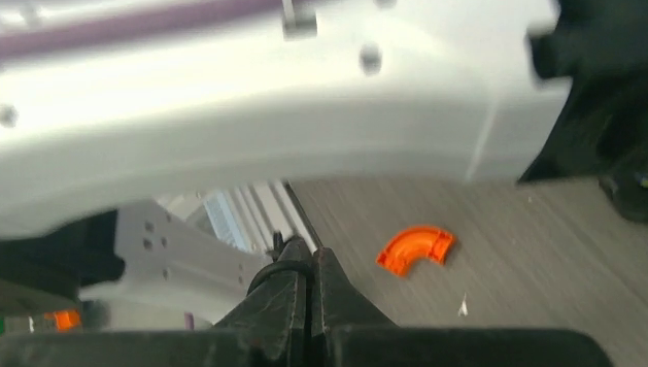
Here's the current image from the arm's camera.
the point at (430,291) camera range (centimeters): 46.5
the point at (222,223) ↔ the point at (179,106) distance (centimeters): 56.1
spatial distance the point at (430,291) to the point at (29,188) (centimeters): 40.9
closest to lens, the point at (222,223) or the point at (224,172): point at (224,172)
nearest to cam (the point at (160,257)|the point at (179,106)): point at (179,106)
depth gap the point at (29,188) vs the point at (586,105) (centimeters): 2.2
